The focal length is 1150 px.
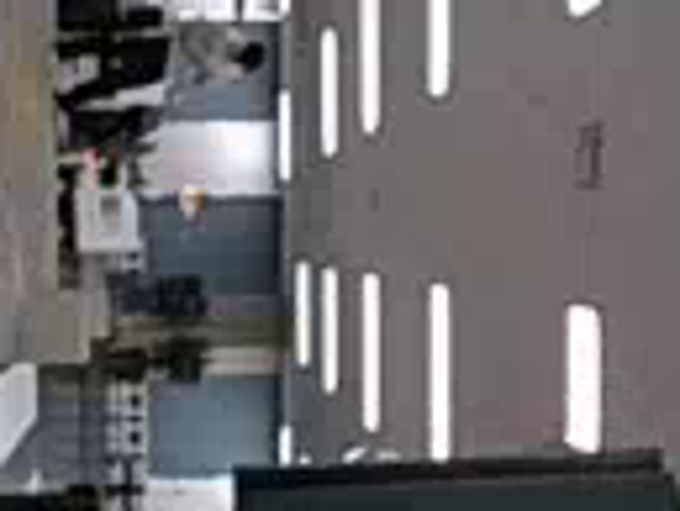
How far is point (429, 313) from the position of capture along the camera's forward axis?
273.21 inches

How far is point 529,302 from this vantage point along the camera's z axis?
16.801 feet

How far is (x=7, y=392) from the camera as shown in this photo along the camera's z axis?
6.606m

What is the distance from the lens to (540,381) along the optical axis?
497.3 centimetres

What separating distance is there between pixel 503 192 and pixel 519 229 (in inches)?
11.69

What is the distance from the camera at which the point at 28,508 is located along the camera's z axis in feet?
8.677

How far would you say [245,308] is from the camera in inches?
445.78

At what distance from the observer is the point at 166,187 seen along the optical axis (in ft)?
36.440

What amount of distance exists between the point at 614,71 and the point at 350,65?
5196 mm

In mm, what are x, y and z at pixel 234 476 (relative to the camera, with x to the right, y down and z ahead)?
(-167, 345, 1768)

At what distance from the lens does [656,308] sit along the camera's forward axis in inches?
151.69

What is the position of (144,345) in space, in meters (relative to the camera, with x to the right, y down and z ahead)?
(-1.933, 0.882, 11.098)

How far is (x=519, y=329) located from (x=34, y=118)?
3.224 m

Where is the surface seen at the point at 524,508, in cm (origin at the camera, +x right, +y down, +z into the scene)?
(28.1, 39.3, 179.0)

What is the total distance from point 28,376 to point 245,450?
422.8cm

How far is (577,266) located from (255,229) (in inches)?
277.26

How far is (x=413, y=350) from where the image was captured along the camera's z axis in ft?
24.165
